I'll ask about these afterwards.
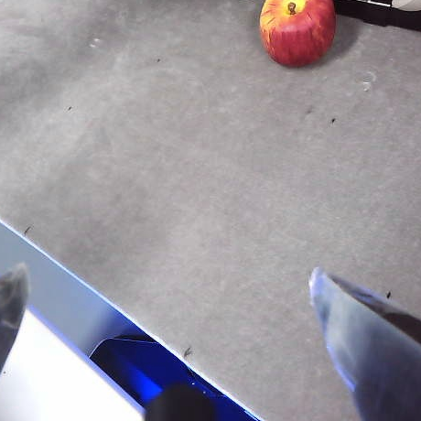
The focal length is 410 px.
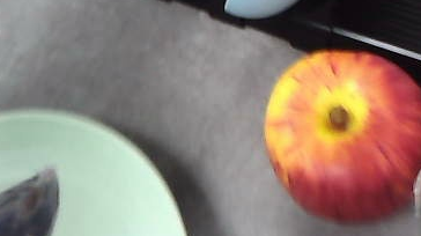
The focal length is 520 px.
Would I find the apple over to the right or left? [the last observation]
right
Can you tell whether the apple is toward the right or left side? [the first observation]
right
